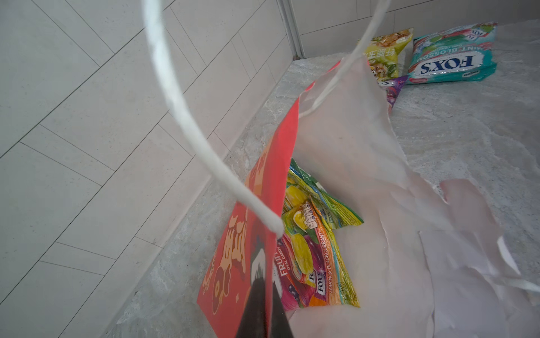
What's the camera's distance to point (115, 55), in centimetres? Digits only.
38.0
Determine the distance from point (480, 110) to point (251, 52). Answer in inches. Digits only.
22.9
